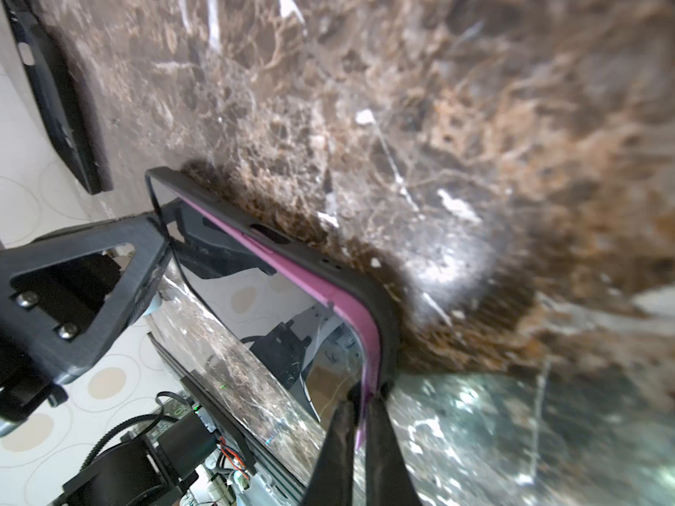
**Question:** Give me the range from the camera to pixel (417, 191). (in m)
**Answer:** Around 0.063 m.

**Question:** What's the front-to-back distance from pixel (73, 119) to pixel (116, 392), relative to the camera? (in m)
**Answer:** Around 0.366 m.

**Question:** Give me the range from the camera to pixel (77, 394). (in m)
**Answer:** Around 0.578 m.

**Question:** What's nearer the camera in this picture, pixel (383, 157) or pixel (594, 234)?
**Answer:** Pixel (594, 234).

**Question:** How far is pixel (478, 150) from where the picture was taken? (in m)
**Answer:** Around 0.051 m.

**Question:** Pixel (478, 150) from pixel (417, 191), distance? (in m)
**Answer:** Around 0.016 m.

